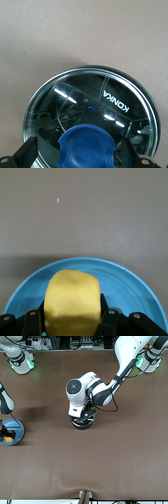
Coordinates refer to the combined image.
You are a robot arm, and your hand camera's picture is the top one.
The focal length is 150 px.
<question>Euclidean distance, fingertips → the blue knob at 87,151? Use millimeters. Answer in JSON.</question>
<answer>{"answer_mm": 26}</answer>
